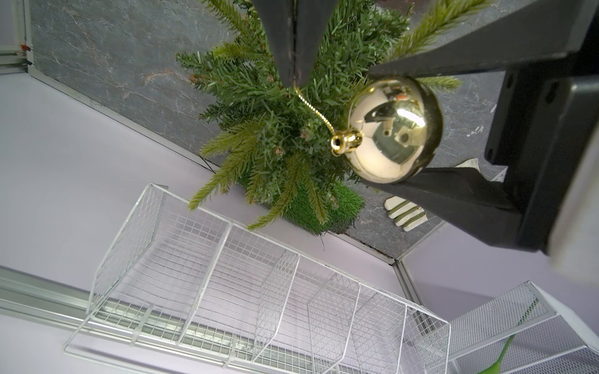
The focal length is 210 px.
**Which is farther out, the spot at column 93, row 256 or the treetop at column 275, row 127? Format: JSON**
{"estimate": "spot at column 93, row 256"}

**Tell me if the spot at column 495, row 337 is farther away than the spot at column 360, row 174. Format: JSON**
{"estimate": true}

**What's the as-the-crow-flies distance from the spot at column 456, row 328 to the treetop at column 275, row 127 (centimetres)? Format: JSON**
{"estimate_cm": 53.8}

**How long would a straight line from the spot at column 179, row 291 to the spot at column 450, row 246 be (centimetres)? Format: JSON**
{"estimate_cm": 74.1}

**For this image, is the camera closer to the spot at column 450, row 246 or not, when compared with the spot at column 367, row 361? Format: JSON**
{"estimate": false}

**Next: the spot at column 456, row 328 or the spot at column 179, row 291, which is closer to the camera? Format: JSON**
{"estimate": "spot at column 179, row 291"}

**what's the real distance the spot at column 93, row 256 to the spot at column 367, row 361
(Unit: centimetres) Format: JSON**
{"estimate_cm": 52.6}

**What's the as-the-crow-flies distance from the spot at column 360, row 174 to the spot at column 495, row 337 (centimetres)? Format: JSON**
{"estimate_cm": 47.9}

